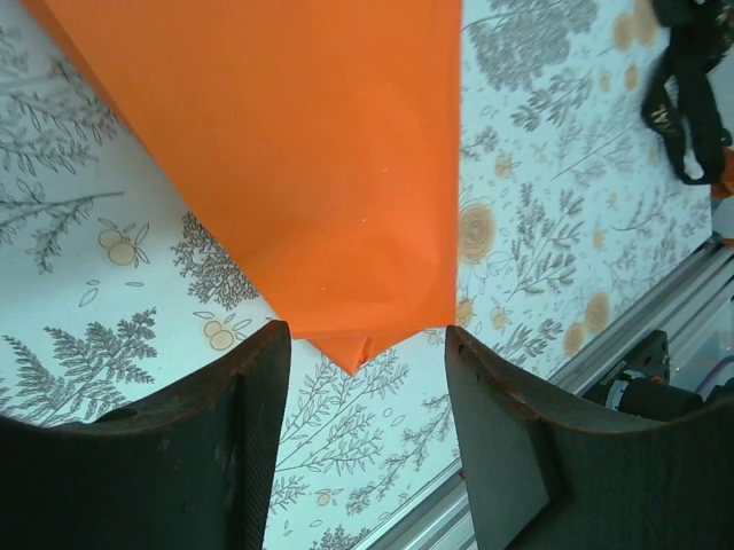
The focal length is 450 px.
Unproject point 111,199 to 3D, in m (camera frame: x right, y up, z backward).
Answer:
(-0.104, 0.031, -0.184)

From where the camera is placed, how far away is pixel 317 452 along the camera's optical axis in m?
0.254

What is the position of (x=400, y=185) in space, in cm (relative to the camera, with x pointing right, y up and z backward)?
(1.9, 4.5, -22.3)

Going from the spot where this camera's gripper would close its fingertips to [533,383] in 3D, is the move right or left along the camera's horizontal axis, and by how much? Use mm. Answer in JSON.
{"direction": "right", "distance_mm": 34}

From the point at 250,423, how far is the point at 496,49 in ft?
0.957

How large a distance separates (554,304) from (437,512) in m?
0.185

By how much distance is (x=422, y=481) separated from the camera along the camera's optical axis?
0.999 feet

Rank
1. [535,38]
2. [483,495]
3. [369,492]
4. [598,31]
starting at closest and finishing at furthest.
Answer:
[483,495] < [369,492] < [535,38] < [598,31]

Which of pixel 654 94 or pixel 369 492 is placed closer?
pixel 369 492

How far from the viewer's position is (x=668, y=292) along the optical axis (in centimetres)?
48.4

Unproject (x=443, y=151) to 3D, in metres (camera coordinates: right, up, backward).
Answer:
(0.043, 0.066, -0.238)

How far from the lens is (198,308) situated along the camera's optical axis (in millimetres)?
209

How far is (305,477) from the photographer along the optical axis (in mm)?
252

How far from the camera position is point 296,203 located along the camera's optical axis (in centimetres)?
19.3

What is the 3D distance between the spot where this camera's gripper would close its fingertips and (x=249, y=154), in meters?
0.089

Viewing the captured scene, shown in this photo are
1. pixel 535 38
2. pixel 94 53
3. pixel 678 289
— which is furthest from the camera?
pixel 678 289

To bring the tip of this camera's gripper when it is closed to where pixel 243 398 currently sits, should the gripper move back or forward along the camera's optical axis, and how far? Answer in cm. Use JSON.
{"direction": "back", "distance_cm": 5.3}

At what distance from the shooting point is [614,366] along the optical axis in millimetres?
433

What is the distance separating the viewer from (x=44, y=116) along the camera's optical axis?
168mm

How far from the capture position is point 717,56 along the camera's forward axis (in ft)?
1.388

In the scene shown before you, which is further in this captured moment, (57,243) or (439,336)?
(439,336)

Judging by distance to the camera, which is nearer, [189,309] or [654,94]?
[189,309]

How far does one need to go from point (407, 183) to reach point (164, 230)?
0.116 meters

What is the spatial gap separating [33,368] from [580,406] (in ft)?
0.639

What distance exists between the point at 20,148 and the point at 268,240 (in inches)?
3.82

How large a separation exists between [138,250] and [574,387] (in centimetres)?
36.8

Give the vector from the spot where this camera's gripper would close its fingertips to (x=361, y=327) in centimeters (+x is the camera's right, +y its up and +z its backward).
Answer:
(-0.2, -0.6, -6.5)
